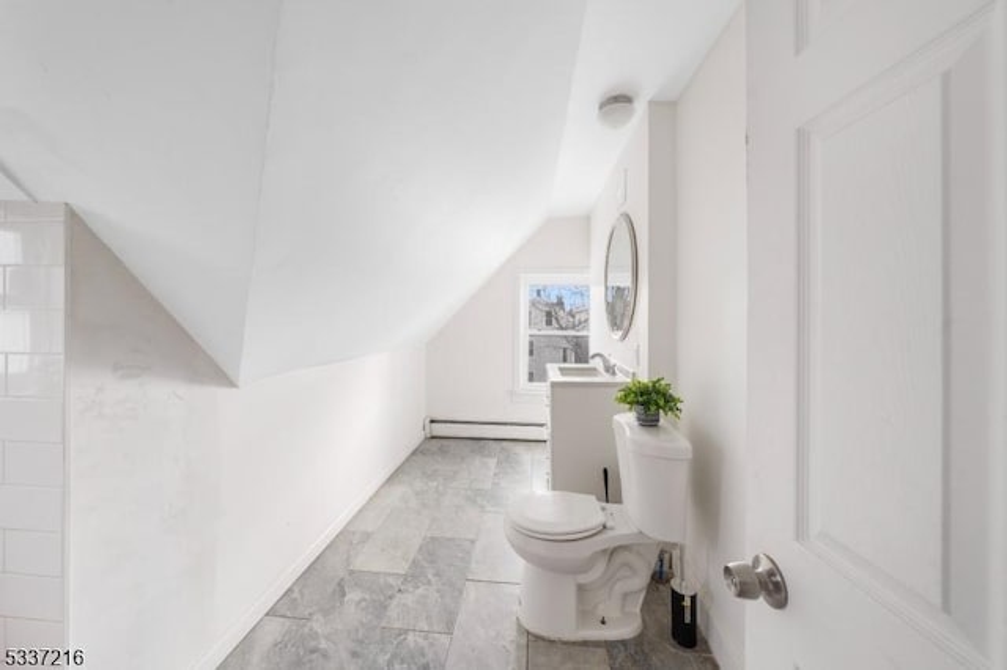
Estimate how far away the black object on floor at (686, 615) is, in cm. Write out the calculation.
Edges: (684, 593), (684, 649)
True span: about 21.0 cm
Apparent span = 649 - 593 = 56 px
Focal length: about 430 px
Depth = focal length * true span / apparent span = 430 * 21.0 / 56 = 161.2 cm
